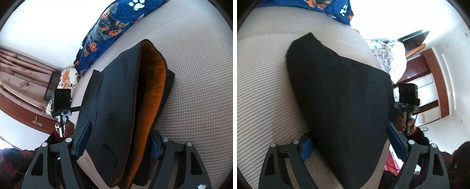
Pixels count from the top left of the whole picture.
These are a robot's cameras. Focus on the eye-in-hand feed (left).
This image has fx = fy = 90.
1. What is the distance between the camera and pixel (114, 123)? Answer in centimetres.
approx. 10.8 cm
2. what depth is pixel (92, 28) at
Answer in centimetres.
approx. 43.5 cm
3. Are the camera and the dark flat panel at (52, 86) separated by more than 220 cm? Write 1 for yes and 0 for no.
0
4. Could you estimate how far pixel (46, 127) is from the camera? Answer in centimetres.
approx. 101.8 cm
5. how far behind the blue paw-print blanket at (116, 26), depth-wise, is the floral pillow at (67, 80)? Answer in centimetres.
approx. 56.8 cm
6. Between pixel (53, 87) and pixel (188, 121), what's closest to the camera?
pixel (188, 121)
